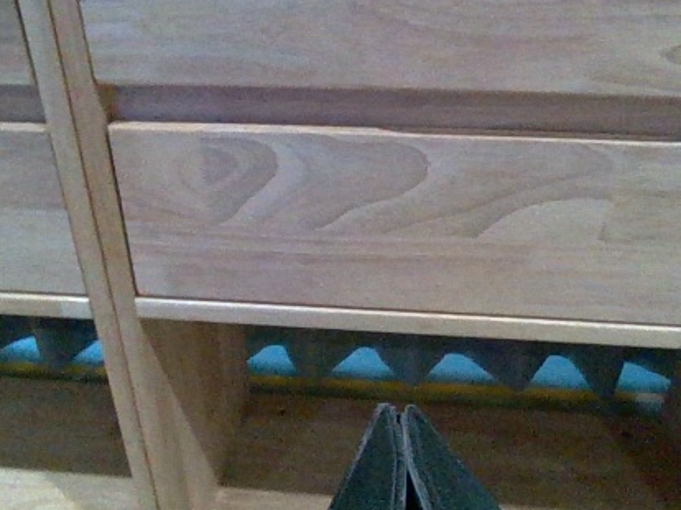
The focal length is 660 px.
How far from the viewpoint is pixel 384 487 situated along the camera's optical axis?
3.06 inches

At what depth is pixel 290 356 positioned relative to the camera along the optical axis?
0.90 meters

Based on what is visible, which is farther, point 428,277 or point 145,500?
point 145,500

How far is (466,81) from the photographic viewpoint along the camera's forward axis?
0.37 meters

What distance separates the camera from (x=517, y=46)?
36.1 cm

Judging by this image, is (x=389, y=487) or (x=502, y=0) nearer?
(x=389, y=487)

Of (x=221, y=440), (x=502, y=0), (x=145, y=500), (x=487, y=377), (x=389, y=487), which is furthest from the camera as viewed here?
(x=487, y=377)

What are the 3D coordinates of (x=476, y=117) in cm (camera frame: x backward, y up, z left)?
(-39.4, 8.2, -8.1)

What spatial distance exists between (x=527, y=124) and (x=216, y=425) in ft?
1.62

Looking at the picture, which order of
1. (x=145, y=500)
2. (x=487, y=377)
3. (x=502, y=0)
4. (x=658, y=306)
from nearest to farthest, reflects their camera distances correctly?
(x=502, y=0) → (x=658, y=306) → (x=145, y=500) → (x=487, y=377)

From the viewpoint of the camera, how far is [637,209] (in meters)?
0.40

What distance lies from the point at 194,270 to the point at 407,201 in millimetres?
159

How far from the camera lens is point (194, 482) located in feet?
2.15

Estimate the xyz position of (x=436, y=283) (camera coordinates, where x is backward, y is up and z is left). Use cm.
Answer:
(-44.2, -2.0, -6.5)

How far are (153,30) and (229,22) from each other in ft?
0.15

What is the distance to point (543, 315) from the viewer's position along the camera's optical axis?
44.5 cm

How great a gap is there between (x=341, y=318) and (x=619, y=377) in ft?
1.87

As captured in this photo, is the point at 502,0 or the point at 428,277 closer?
the point at 502,0

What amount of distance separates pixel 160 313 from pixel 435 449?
1.394 ft

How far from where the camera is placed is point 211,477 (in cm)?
71.4

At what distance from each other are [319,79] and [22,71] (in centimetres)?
19.1

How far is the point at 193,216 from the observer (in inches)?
17.38

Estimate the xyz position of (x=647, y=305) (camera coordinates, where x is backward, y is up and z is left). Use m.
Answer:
(-0.434, -0.034, -0.204)
